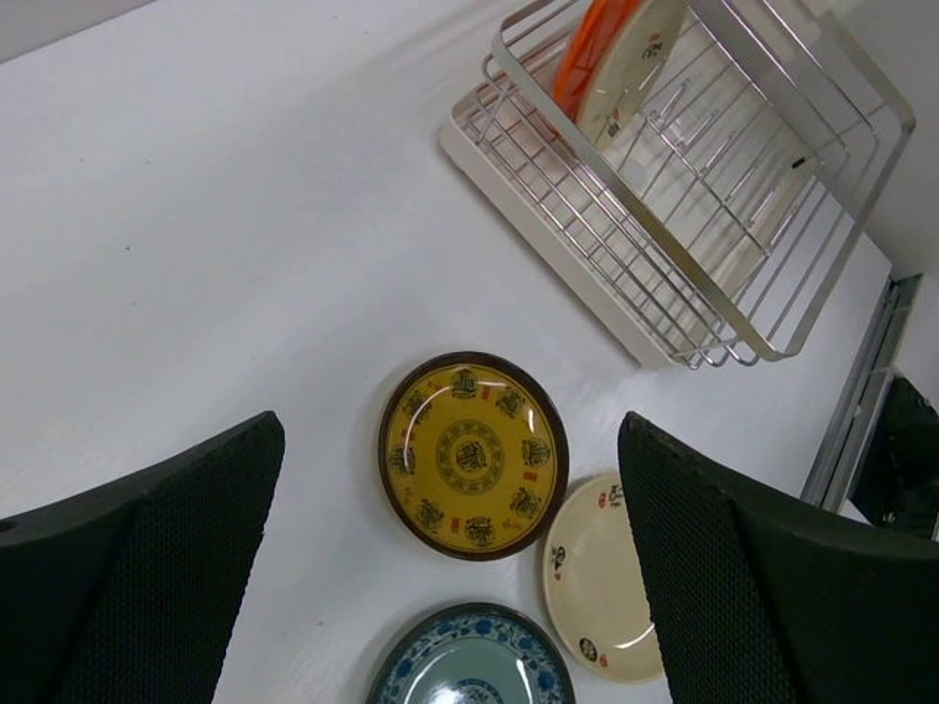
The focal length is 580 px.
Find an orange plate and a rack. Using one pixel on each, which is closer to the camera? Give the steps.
Orange plate: pixel (581, 44), depth ≈ 40.6 cm
Rack: pixel (702, 235), depth ≈ 56.8 cm
Depths: 40.6 < 56.8
Closer to the camera: orange plate
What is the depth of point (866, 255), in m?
0.731
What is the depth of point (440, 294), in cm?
46.0
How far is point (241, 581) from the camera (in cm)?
12.2
